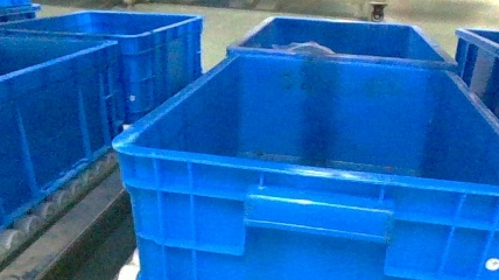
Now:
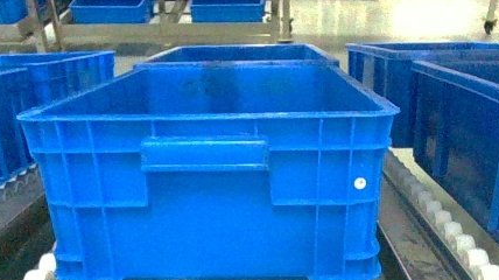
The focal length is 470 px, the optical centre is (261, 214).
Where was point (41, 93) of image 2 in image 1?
[129, 68]
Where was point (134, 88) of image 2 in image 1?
[227, 80]
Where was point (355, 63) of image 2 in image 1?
[465, 56]
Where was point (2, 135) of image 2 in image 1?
[88, 112]
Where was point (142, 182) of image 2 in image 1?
[241, 231]
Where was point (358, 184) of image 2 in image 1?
[490, 265]
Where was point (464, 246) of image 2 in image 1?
out of view
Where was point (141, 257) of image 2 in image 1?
out of view
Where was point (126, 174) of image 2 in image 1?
[224, 220]
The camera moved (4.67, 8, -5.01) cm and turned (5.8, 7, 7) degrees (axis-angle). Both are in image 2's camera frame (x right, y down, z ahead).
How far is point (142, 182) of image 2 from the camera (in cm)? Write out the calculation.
Match in image 1: (241, 231)
Lens distortion: small
Corrected for the turn = (241, 231) rotated by (-5.8, -7, -7) degrees = (188, 285)
Parallax in y = 285 − 182 = 103 px
Pixels from centre = 285 − 214 = 71 px
Depth = (focal length × move down − pixels from centre × move ahead) / parallax = (470 × 8 − 71 × (-5.01)) / 103 = (3760 − (-355.71)) / 103 = 4115.71 / 103 = 40.0 cm
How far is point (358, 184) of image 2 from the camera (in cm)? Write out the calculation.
Match in image 1: (490, 265)
Lens distortion: small
Corrected for the turn = (490, 265) rotated by (-5.8, -7, -7) degrees = (432, 286)
Parallax in y = 286 − 184 = 102 px
Pixels from centre = 286 − 214 = 72 px
Depth = (focal length × move down − pixels from centre × move ahead) / parallax = (470 × 8 − 72 × (-5.01)) / 102 = (3760 − (-360.72)) / 102 = 4120.72 / 102 = 40.4 cm
